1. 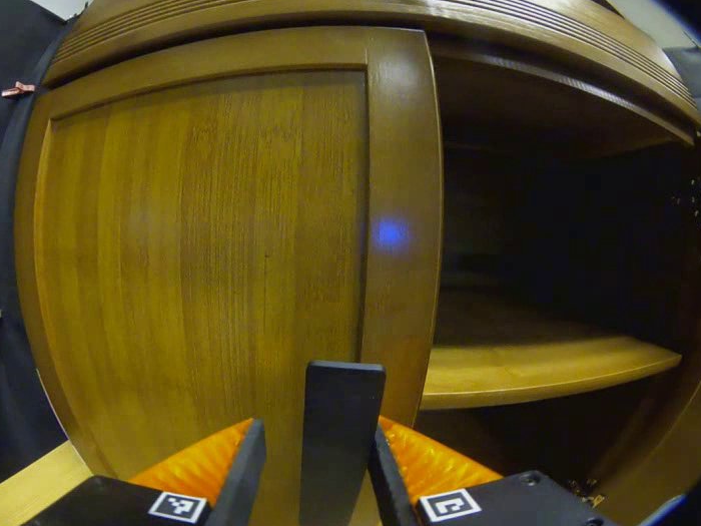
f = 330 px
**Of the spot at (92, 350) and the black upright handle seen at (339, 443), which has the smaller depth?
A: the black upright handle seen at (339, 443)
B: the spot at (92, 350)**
A

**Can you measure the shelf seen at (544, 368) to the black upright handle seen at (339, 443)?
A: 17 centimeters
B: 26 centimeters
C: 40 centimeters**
A

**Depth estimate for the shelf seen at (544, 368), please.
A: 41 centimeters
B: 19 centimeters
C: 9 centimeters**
B

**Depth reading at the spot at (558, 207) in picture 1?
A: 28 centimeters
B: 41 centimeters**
B

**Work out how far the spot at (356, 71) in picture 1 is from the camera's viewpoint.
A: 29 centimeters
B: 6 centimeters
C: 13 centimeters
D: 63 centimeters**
C

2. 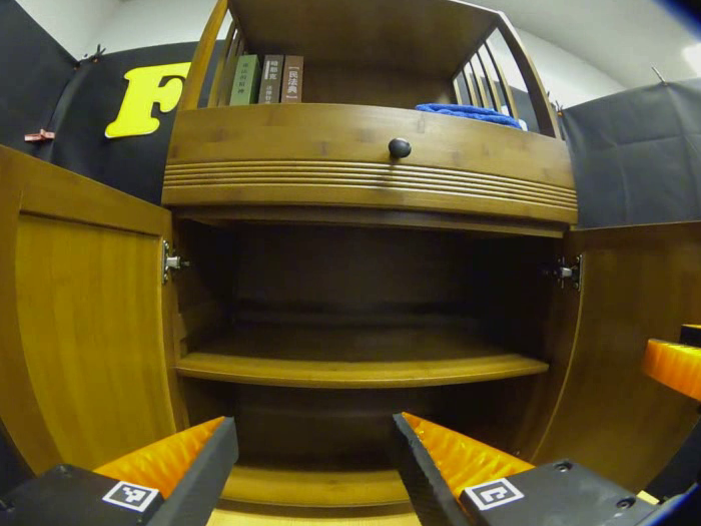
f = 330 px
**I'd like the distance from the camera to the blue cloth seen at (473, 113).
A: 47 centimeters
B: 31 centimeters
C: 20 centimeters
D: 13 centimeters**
A

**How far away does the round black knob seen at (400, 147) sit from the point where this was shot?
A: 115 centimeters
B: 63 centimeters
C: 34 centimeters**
C

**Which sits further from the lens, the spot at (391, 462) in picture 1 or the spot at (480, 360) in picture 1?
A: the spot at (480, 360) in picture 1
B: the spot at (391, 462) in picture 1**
A

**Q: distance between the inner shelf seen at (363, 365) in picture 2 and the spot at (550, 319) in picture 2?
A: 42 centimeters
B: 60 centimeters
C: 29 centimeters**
C

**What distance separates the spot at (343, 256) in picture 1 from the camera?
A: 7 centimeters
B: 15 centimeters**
B

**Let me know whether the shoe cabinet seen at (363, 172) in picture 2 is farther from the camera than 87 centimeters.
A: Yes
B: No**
B

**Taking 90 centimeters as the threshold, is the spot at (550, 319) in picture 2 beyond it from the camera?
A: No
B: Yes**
A

